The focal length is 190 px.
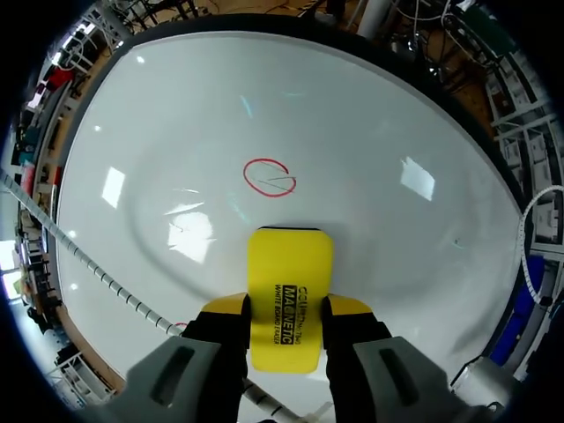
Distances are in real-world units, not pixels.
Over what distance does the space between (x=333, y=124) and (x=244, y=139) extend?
0.228ft

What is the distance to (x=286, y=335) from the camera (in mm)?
105

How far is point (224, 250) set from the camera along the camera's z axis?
5.08 inches

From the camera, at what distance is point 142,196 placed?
0.427ft

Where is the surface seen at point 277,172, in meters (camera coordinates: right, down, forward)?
(-0.007, -0.031, 0.129)

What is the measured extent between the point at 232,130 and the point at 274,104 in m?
0.04

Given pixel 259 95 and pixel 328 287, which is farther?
pixel 259 95

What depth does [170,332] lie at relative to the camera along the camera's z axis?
0.423ft

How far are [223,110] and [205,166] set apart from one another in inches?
1.98

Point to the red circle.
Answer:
(269, 176)

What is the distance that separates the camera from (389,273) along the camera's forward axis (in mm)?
127

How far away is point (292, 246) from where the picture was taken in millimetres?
111

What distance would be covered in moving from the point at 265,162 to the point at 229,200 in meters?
0.04

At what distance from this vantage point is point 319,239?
11.1 centimetres

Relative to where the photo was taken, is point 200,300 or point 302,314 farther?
point 200,300

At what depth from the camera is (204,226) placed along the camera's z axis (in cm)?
12.9

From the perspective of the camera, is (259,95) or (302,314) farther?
(259,95)

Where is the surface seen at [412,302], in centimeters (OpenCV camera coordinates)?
(11.5, 7.9, 12.6)

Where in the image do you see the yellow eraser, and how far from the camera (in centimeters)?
(289,300), 10.7 centimeters
